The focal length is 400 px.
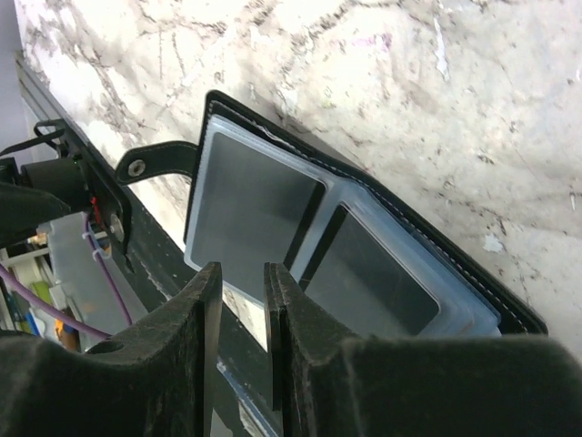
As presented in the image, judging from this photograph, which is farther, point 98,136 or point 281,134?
point 98,136

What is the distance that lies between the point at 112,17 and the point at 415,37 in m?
0.25

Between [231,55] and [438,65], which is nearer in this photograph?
[438,65]

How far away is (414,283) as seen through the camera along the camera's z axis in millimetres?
137

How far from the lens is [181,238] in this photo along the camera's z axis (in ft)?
0.99

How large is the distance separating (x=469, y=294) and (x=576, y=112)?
59 millimetres

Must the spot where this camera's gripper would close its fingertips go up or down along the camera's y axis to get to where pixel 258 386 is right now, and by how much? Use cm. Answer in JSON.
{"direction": "down", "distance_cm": 9.9}

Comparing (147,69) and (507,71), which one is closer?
(507,71)

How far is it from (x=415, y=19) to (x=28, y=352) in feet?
0.45

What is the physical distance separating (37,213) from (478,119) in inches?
6.33

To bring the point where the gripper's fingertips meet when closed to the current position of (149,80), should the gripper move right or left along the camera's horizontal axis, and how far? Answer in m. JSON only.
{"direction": "left", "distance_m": 0.081}

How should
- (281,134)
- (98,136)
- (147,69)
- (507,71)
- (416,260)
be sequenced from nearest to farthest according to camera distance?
1. (507,71)
2. (416,260)
3. (281,134)
4. (147,69)
5. (98,136)

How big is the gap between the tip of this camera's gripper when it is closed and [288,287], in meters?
0.04

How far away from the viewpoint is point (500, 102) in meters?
0.12

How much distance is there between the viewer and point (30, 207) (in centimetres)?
14.4

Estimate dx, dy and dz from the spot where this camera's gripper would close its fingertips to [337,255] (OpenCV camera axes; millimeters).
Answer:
(37, -4, 15)

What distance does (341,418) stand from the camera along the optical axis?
0.04m

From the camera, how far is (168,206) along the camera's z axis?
0.30 meters

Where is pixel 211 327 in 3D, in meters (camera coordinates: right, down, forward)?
(-0.022, 0.030, 0.106)

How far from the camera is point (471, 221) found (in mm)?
133

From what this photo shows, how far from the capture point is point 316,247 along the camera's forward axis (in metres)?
0.17

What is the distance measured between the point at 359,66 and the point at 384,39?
13 millimetres

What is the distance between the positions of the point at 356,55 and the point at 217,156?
0.07 m

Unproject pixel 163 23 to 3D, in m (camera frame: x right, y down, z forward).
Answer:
(-0.079, -0.120, 0.237)

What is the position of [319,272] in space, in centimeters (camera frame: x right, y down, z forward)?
(1.2, 2.4, 17.5)

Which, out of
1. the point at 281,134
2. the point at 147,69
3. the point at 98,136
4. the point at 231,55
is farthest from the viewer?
the point at 98,136

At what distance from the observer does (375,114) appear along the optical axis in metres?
0.15
